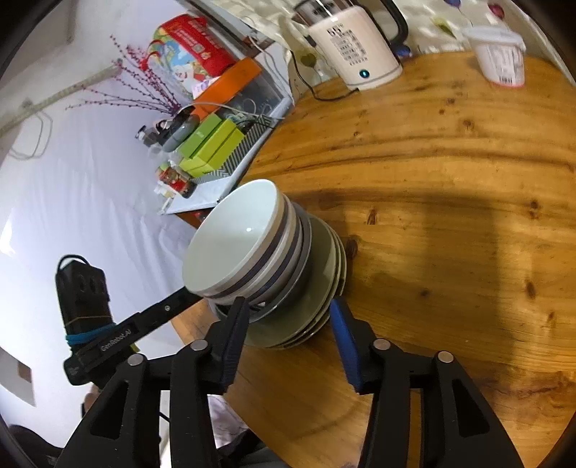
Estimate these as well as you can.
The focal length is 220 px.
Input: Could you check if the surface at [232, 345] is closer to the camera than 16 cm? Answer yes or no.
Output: yes
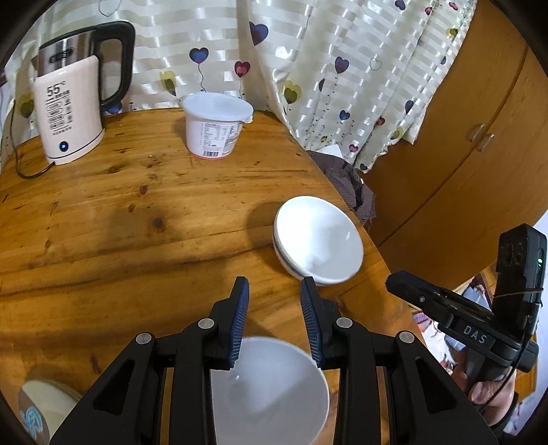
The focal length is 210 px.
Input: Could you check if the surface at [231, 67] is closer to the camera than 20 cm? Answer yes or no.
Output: no
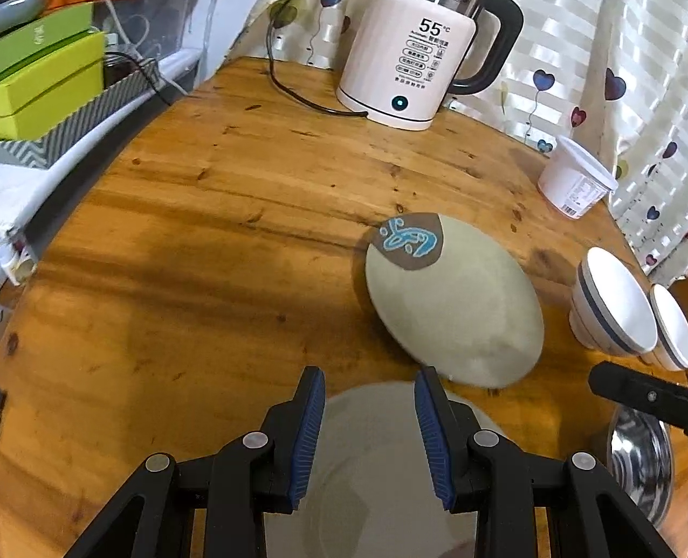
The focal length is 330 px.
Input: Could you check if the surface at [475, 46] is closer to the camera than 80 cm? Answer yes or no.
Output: yes
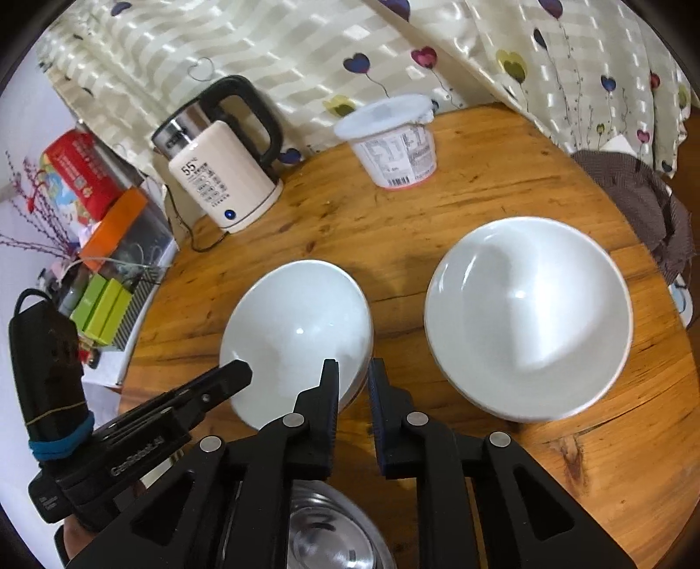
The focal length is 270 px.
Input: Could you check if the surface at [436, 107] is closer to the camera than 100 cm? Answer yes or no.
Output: yes
